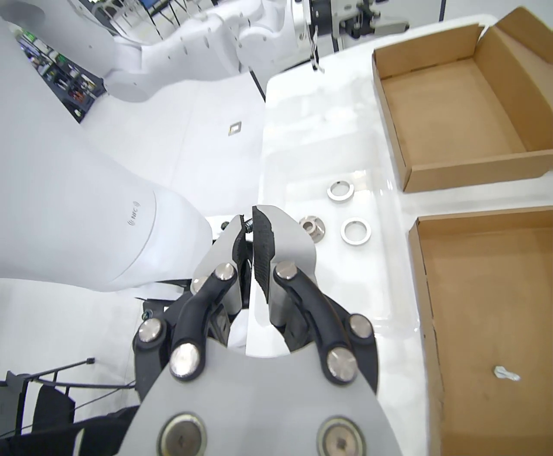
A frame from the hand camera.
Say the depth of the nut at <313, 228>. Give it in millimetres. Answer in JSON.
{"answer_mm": 380}

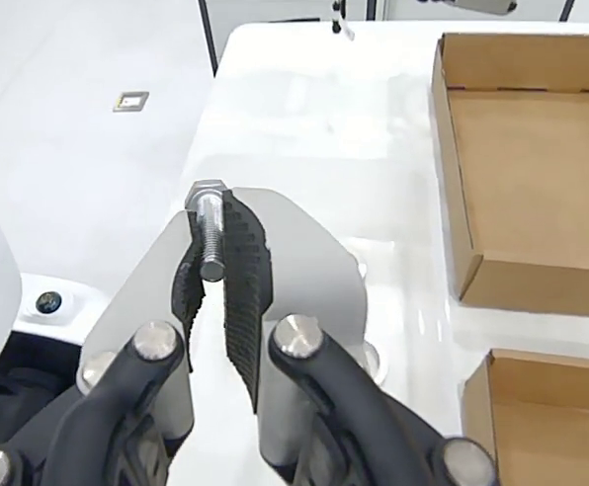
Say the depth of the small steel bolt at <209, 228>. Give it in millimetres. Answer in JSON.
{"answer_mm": 126}

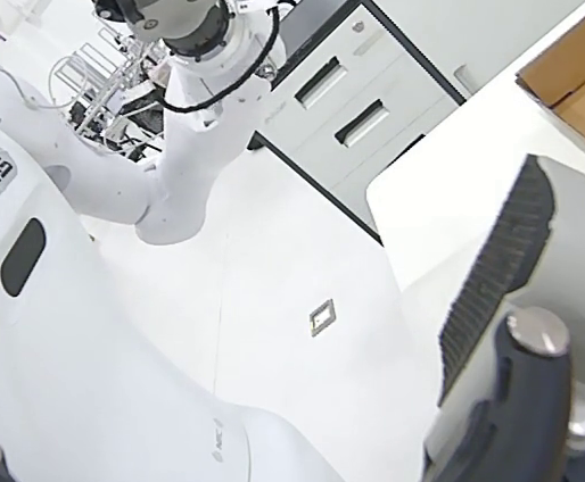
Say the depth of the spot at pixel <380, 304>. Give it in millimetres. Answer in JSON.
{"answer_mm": 1940}

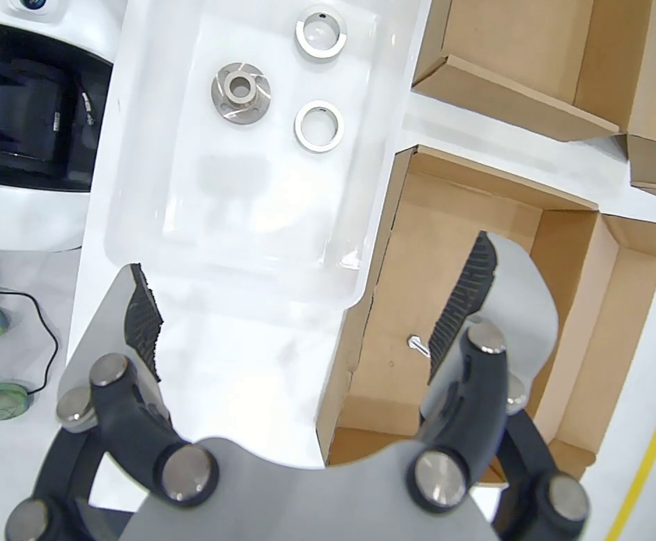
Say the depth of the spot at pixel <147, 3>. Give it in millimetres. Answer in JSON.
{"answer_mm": 233}

